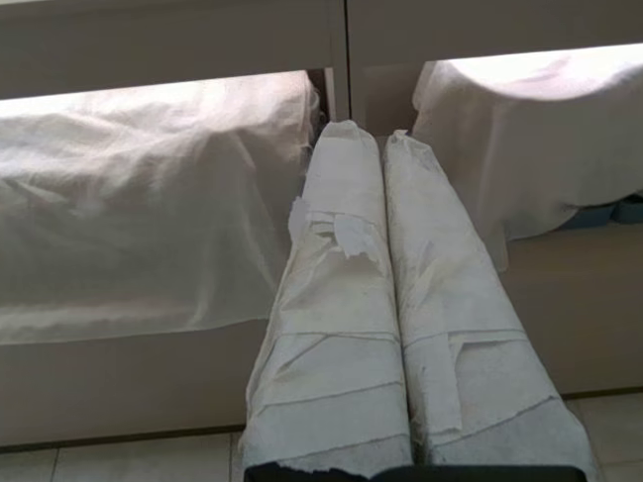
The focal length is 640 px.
> From the camera, how far is the spot at pixel 185,145? A rough figure will do.
Around 85 cm.
> From the camera, how far is the spot at pixel 76,153? A rough figure will do.
Around 88 cm.
> From the camera, how far is the spot at pixel 173,39? A rough figure will do.
Around 58 cm.
> From the camera, how far is the spot at pixel 169,18? A rough figure will do.
Around 57 cm.
> From the camera, how far is the spot at pixel 197,60? A rough figure will do.
Around 60 cm.
